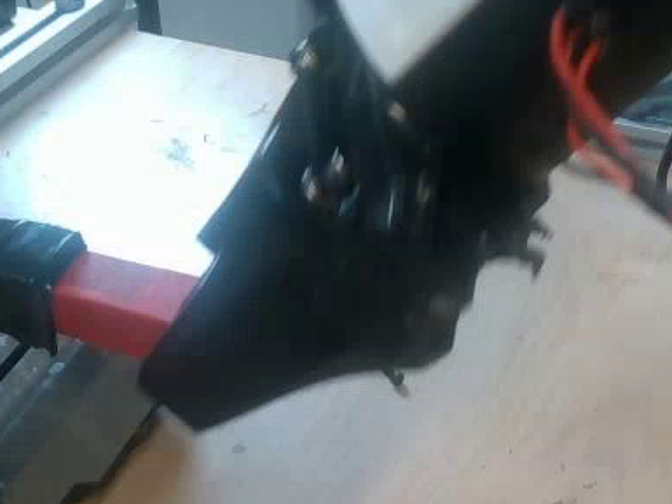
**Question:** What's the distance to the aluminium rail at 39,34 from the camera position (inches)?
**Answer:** 26.5in

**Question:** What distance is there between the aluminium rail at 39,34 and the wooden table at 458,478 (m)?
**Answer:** 0.414m

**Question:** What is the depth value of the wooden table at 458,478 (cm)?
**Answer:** 41.5cm

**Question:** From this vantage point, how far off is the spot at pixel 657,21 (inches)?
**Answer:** 8.1in

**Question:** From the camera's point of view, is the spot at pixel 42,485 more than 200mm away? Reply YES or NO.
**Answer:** YES

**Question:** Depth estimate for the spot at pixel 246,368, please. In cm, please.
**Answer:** 25.7cm

